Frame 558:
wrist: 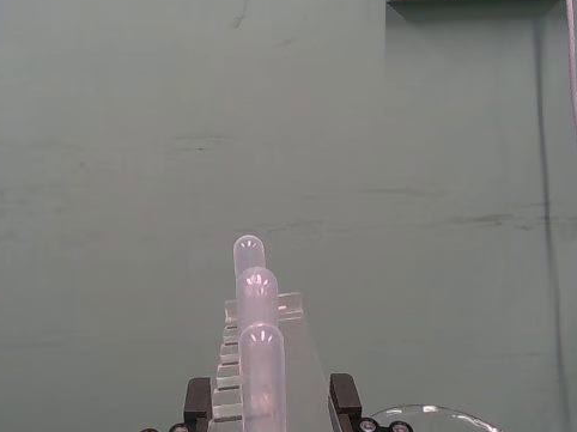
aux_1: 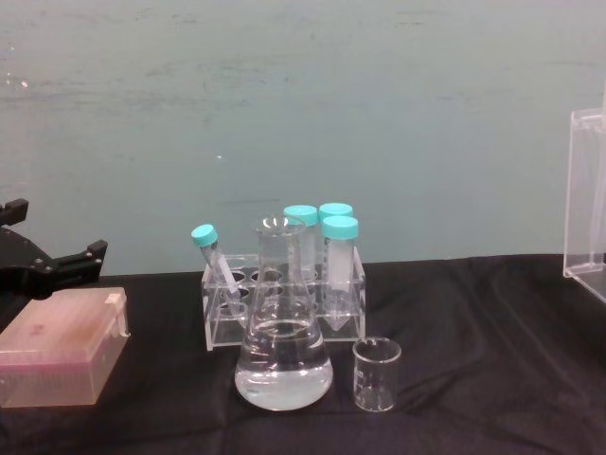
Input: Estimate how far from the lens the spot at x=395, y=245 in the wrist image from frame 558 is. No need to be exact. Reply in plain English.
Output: The range from the camera to the spot at x=395, y=245 in the wrist image from frame 558 is 734 millimetres.
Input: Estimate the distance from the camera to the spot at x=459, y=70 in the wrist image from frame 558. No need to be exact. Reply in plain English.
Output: The range from the camera to the spot at x=459, y=70 in the wrist image from frame 558 is 697 millimetres.
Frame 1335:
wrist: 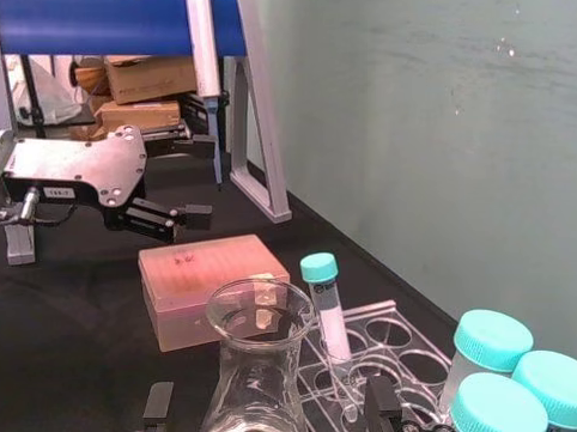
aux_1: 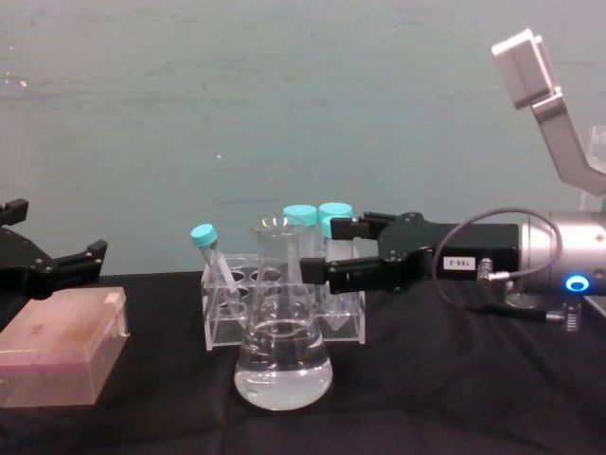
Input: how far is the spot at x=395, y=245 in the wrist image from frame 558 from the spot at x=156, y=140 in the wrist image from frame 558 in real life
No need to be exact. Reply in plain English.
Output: The distance separating the spot at x=156, y=140 in the wrist image from frame 558 and the spot at x=395, y=245 in the wrist image from frame 558 is roughly 392 millimetres.
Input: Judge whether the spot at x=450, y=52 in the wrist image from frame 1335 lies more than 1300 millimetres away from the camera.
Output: No.
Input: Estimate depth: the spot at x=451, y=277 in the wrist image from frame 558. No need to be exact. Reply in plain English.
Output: The scene depth at the spot at x=451, y=277 in the wrist image from frame 558 is 750 millimetres.
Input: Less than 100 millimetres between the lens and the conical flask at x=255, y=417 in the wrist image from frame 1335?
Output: No.
